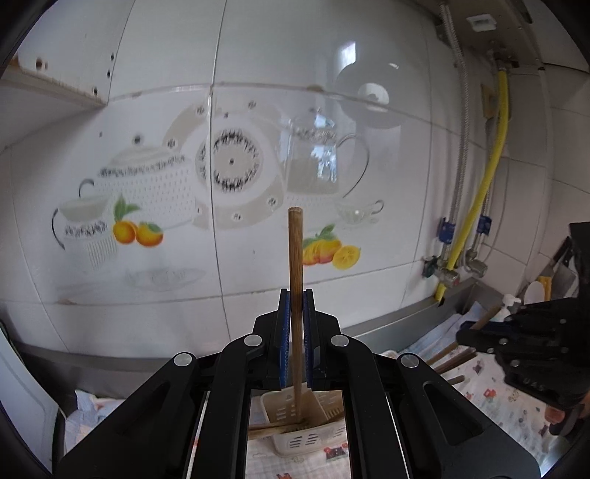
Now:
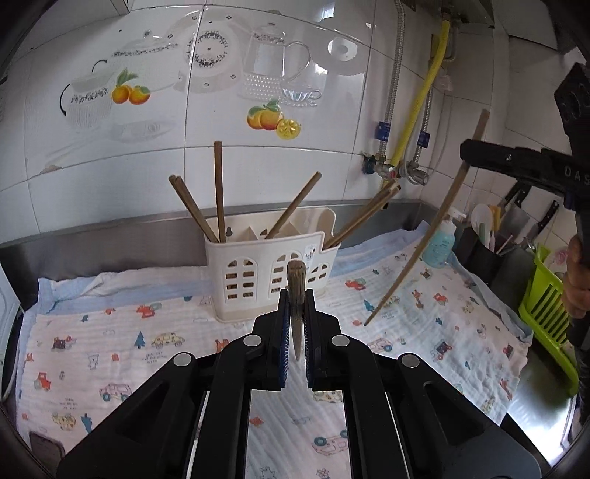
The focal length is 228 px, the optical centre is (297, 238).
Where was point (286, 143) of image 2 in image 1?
[344, 273]
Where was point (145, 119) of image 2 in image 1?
[165, 265]
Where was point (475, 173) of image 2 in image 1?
[531, 249]
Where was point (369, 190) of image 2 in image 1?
[427, 291]
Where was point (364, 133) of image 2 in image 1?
[426, 237]
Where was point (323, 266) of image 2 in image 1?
hidden
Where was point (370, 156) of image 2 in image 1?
[431, 259]
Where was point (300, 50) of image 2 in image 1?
[356, 148]
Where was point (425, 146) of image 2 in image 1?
[485, 232]
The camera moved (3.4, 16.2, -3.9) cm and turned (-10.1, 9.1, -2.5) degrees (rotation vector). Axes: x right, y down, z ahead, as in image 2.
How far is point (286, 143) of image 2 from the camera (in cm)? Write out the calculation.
In image 1: (344, 273)
Lens distortion: too large to triangulate
Estimated depth ≈ 37.8 cm
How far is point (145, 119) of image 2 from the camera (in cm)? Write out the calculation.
In image 1: (165, 265)
Lens distortion: too large to triangulate
Estimated depth ≈ 24.7 cm
